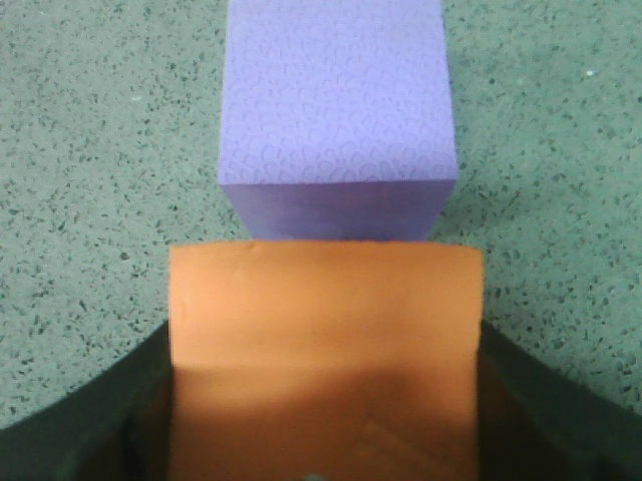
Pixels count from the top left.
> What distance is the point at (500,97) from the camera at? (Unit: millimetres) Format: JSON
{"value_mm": 193}
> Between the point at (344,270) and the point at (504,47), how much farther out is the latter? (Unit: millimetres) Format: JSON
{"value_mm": 111}
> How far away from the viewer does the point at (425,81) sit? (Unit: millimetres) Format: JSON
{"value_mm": 129}
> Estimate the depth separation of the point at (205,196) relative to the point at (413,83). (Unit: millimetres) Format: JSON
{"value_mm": 57}
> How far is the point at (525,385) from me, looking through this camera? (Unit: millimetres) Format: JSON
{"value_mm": 80}
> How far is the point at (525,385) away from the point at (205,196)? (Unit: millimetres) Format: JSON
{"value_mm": 136}
